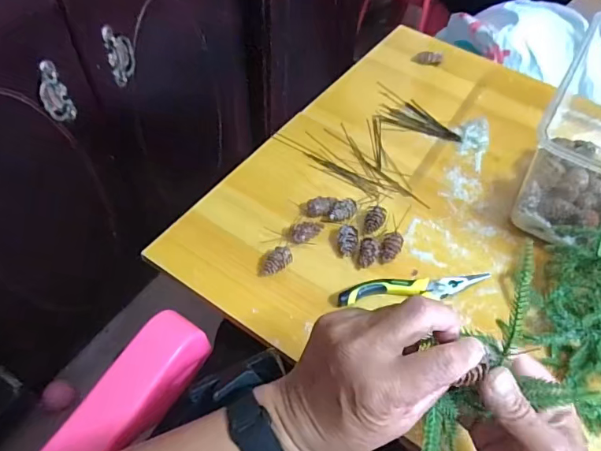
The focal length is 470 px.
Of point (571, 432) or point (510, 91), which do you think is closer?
point (571, 432)

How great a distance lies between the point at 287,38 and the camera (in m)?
0.92

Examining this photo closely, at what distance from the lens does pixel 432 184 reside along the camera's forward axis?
0.58 m

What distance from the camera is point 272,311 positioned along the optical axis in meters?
0.47

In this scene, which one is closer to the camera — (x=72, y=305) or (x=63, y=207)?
(x=63, y=207)

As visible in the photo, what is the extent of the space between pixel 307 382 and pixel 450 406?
104 mm

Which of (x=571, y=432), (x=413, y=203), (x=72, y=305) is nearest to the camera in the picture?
(x=571, y=432)

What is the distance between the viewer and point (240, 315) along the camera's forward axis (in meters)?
0.46

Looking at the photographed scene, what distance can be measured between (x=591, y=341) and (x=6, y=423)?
2.798 feet

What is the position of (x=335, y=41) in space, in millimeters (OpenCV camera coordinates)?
(83, -440, 1124)

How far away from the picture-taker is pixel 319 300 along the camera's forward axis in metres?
0.48

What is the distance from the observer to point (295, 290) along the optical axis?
48.4 cm

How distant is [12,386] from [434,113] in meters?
0.79

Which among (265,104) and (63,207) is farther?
(265,104)

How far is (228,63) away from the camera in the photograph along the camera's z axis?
0.87m

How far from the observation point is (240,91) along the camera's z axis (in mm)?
917

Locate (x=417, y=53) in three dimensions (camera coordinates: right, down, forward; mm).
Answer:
(183, -267, 729)

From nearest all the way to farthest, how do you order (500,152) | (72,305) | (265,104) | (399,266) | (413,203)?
(399,266) < (413,203) < (500,152) < (72,305) < (265,104)

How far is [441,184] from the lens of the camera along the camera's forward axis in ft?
1.90

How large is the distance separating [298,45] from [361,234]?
0.60 metres

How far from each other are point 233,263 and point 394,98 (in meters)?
0.35

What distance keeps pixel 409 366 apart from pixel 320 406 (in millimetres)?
61

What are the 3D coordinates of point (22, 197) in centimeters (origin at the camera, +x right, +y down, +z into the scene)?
(-39.9, -4.0, 67.9)
